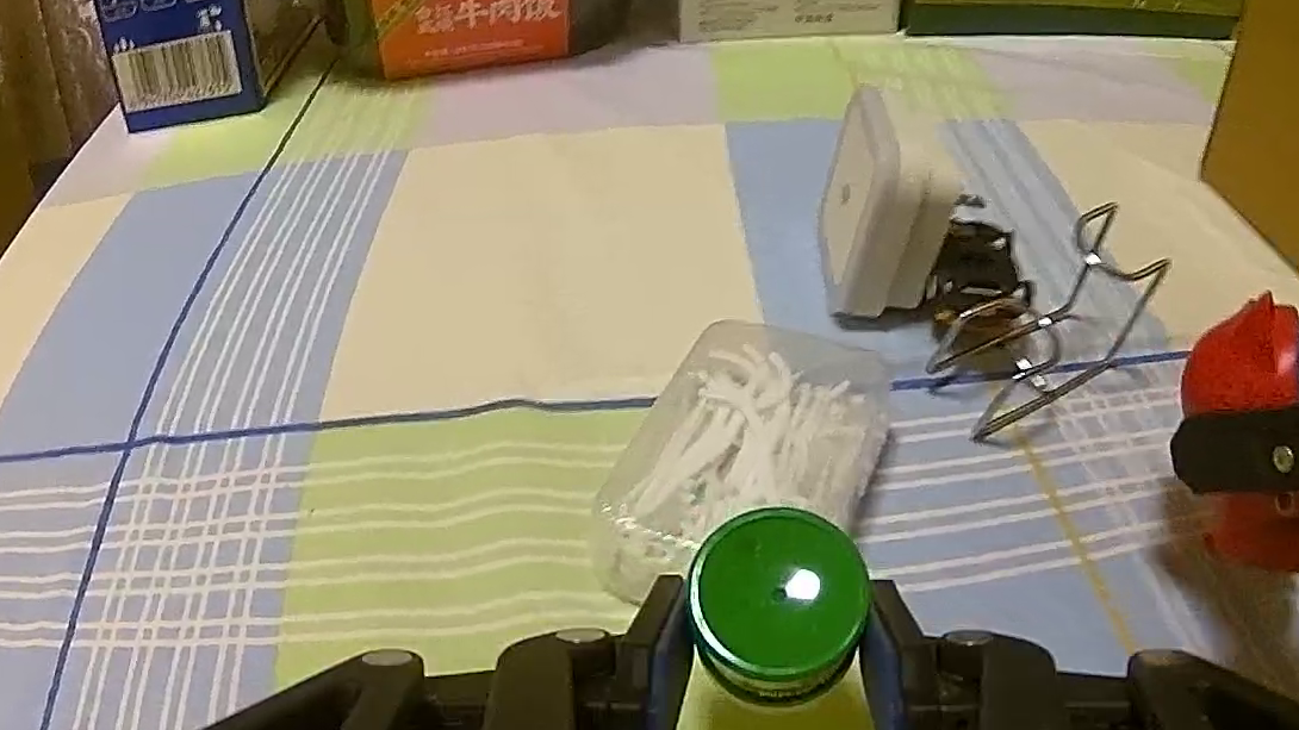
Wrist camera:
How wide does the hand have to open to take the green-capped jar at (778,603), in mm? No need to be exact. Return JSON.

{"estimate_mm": 29}

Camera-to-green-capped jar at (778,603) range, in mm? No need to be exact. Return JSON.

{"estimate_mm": 139}

